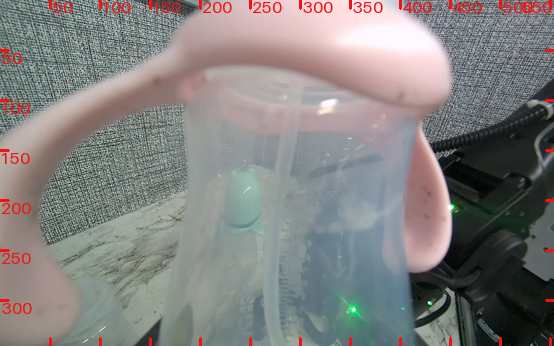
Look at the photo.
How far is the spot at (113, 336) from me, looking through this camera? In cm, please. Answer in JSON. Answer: {"value_cm": 20.8}
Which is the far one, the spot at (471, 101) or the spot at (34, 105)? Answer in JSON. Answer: {"value": "spot at (471, 101)"}
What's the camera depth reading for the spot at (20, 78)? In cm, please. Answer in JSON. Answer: {"value_cm": 37.6}
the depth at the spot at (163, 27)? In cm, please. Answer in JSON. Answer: {"value_cm": 54.2}
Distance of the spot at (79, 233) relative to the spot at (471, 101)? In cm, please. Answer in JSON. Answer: {"value_cm": 93.3}
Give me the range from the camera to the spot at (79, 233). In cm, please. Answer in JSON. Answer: {"value_cm": 44.8}
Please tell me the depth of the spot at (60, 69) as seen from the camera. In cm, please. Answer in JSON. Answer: {"value_cm": 41.3}
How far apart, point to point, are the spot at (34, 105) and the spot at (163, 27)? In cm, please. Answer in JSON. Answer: {"value_cm": 30.3}
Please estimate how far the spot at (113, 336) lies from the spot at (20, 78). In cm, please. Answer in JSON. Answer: {"value_cm": 43.5}
